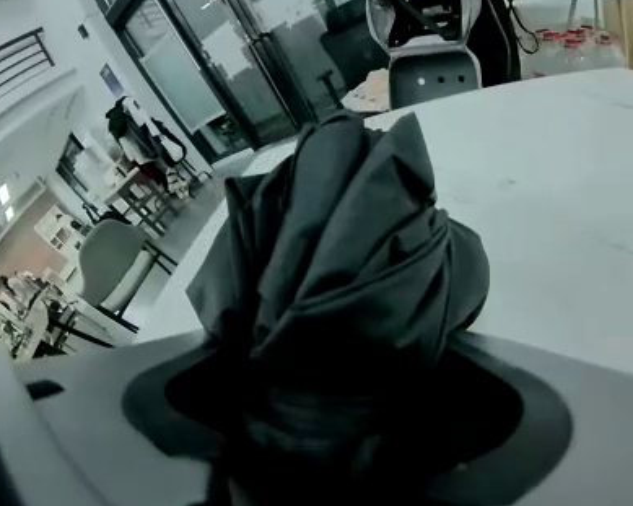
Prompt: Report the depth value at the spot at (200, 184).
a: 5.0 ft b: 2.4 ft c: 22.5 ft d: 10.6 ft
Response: d

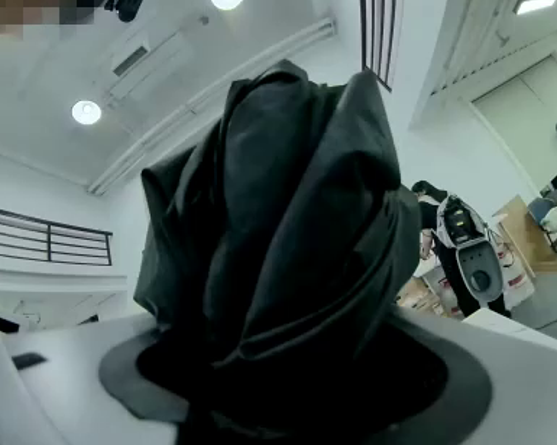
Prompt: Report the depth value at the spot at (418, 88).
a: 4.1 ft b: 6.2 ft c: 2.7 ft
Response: b

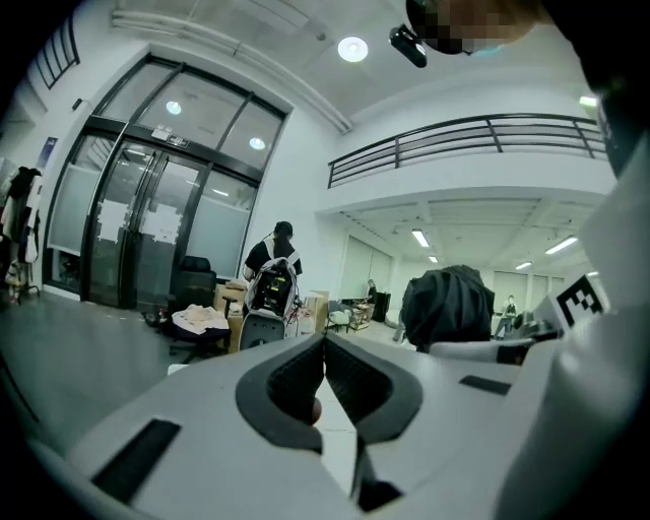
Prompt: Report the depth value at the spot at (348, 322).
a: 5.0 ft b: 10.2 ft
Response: b

